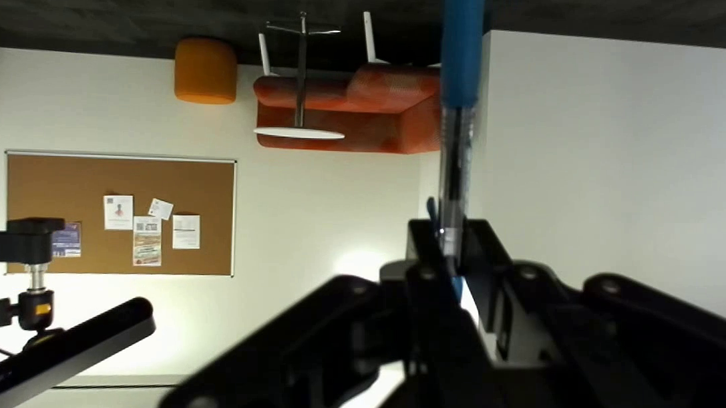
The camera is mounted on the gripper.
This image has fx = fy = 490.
Operator: Camera distance of the stool near (206, 71)? Use a full sentence.
Robot: The distance from the camera to the stool near (206, 71) is 4.3 m.
Operator: Range to the pinboard near (81, 186)? Use a full sentence.
Robot: From where the picture was taken, the pinboard near (81, 186) is about 4.7 m away.
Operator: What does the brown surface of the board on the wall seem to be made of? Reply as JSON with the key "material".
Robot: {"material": "cork"}
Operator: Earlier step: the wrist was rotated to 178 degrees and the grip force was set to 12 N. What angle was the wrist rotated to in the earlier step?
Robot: 178 degrees
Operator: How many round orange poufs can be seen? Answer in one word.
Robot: One
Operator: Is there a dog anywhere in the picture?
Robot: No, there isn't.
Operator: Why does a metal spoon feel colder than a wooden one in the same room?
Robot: Metal conducts heat away from your hand faster than wood does.
